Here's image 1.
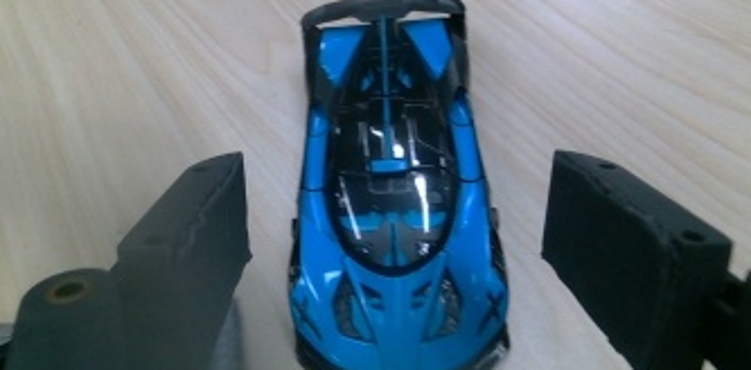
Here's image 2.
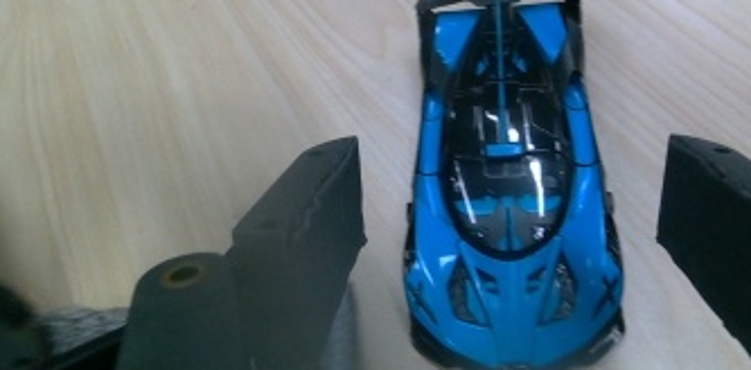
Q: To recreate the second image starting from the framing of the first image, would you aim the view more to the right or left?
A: left
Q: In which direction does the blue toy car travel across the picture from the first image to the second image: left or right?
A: right
